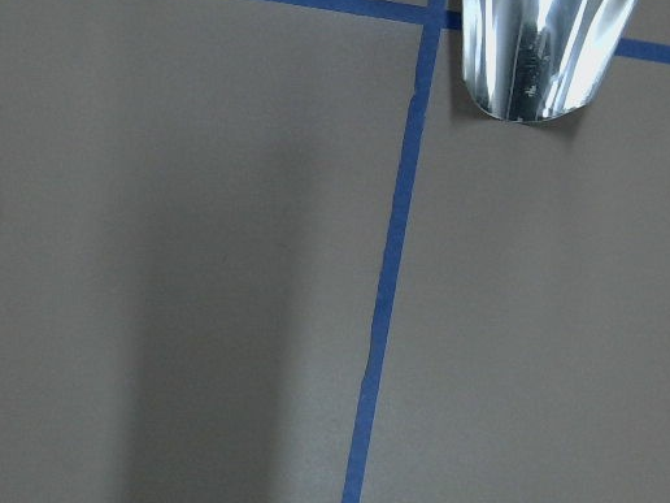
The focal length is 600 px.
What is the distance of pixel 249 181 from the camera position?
0.34 meters

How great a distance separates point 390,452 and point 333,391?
1.84 inches

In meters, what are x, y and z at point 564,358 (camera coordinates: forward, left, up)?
(0.331, -0.127, -0.059)

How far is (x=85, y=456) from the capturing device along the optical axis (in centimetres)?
34.9

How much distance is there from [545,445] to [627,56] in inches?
8.60

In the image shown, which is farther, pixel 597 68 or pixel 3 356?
pixel 3 356

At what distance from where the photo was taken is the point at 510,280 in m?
0.33

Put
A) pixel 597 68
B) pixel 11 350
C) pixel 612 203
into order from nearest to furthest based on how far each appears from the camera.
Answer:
pixel 597 68, pixel 612 203, pixel 11 350

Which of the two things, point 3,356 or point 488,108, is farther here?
point 3,356

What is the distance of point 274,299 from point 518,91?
0.564 ft

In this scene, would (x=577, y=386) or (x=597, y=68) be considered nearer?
(x=597, y=68)

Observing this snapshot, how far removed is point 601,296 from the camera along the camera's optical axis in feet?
1.07

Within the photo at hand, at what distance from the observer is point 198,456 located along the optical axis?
13.61 inches

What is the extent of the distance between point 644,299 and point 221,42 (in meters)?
0.27

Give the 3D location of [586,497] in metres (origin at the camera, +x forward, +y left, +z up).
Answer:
(0.335, -0.140, -0.137)

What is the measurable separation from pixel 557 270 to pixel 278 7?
212 millimetres

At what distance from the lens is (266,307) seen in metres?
0.34

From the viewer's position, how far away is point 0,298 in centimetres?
34.6

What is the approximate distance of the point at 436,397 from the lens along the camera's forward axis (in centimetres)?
33.6

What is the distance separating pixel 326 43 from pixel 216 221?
4.57 inches

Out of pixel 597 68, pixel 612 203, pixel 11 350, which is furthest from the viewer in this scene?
pixel 11 350

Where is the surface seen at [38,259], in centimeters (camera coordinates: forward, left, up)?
(34.4, 16.7, -0.4)

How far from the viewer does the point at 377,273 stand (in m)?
0.33
